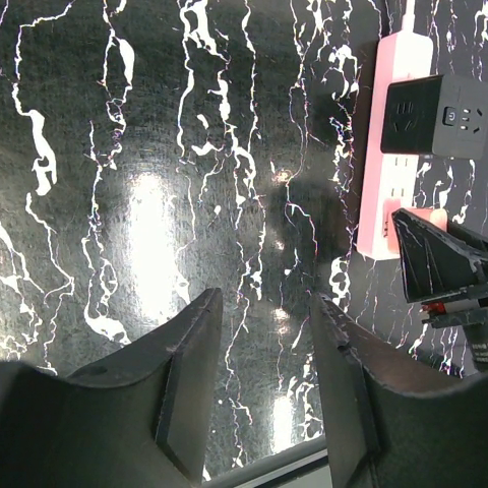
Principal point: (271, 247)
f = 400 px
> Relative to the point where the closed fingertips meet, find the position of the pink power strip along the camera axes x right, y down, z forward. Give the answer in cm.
[11.7, -18.8, 19.2]
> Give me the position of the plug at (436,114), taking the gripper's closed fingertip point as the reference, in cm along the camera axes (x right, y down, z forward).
[12.4, -11.8, 14.3]
